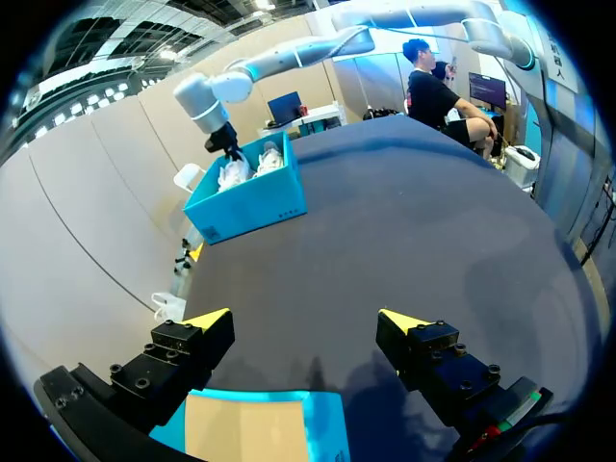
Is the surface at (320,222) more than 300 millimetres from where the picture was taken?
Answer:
yes
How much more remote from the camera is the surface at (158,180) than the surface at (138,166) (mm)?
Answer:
310 millimetres
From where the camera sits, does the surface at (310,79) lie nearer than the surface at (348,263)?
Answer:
no
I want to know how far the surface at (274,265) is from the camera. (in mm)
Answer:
427 millimetres
